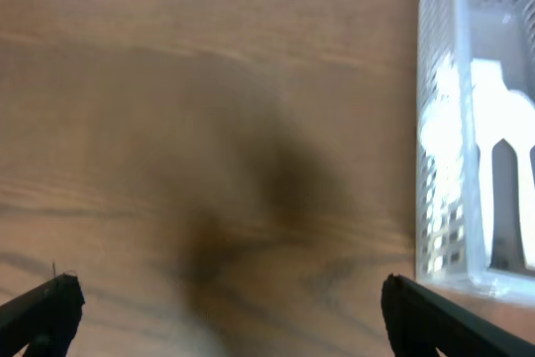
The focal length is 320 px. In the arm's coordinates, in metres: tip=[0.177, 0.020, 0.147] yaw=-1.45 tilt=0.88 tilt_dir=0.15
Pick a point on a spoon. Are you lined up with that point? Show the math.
Spoon: pixel (524, 133)
Where the gripper would land if lowered straight down: (234, 310)
Gap right in the picture ≈ 0.262 m
Gap up in the picture ≈ 0.149 m
Picture right, in the arm's axes = (cos(yaw), sin(yaw)) = (cos(-1.45), sin(-1.45)) = (0.121, -0.993)
Picture up, in the arm's axes = (-sin(yaw), cos(yaw)) = (0.993, 0.121)
Move = gap right × picture right + gap up × picture up = 0.262 × (0.121, -0.993) + 0.149 × (0.993, 0.121) = (0.180, -0.242) m
Goal = tip + move = (0.177, 0.020) + (0.180, -0.242) = (0.357, -0.222) m
Length of the move = √(0.180² + (-0.242)²) = 0.302 m
Lined up (within 0.02 m)? 0.302 ≥ 0.02, so no
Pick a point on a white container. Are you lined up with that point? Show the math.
White container: pixel (480, 49)
Where the gripper would land if lowered straight down: (234, 310)
Gap right in the picture ≈ 0.253 m
Gap up in the picture ≈ 0.249 m
Picture right, in the arm's axes = (cos(yaw), sin(yaw)) = (cos(-1.45), sin(-1.45)) = (0.121, -0.993)
Picture up, in the arm's axes = (-sin(yaw), cos(yaw)) = (0.993, 0.121)
Move = gap right × picture right + gap up × picture up = 0.253 × (0.121, -0.993) + 0.249 × (0.993, 0.121) = (0.278, -0.221) m
Goal = tip + move = (0.177, 0.020) + (0.278, -0.221) = (0.455, -0.201) m
Length of the move = √(0.278² + (-0.221)²) = 0.355 m
Lined up (within 0.02 m)? 0.355 ≥ 0.02, so no
